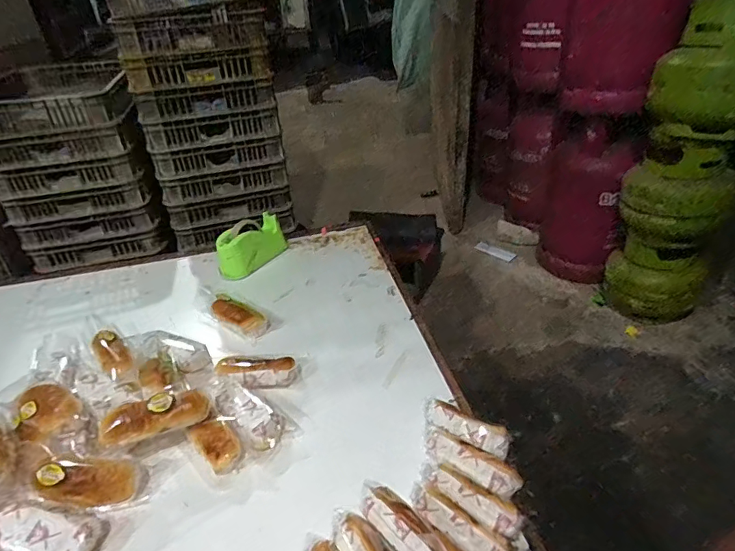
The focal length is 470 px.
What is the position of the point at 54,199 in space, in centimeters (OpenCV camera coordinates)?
(-91.7, -22.1, 137.7)

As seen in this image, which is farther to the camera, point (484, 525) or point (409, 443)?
point (409, 443)

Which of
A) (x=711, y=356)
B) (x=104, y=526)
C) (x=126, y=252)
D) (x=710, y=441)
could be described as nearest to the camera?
(x=104, y=526)

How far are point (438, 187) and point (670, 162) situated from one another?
102.9 centimetres

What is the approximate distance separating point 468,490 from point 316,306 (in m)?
0.56

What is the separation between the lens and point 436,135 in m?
1.98

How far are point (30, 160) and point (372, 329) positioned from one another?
109.0 centimetres

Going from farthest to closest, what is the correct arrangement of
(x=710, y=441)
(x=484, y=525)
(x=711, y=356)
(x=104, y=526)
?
(x=711, y=356), (x=710, y=441), (x=104, y=526), (x=484, y=525)

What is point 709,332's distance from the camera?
49.31 inches

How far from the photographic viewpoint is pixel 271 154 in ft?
4.80

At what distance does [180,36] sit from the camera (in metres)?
1.22

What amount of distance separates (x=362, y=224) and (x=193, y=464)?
2.687 ft

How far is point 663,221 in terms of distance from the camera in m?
1.15

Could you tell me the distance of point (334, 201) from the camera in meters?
2.22

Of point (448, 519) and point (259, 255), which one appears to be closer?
point (448, 519)

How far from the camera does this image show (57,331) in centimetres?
99.4

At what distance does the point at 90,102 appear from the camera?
4.207 feet

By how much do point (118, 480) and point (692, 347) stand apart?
1416 mm

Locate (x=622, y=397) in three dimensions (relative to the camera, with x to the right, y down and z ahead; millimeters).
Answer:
(614, 294, 1132)

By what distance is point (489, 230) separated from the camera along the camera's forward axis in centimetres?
178.4

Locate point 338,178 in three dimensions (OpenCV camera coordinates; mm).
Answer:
(-134, -454, 2200)

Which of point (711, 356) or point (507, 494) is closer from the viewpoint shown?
point (507, 494)

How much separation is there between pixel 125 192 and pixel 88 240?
0.643 ft
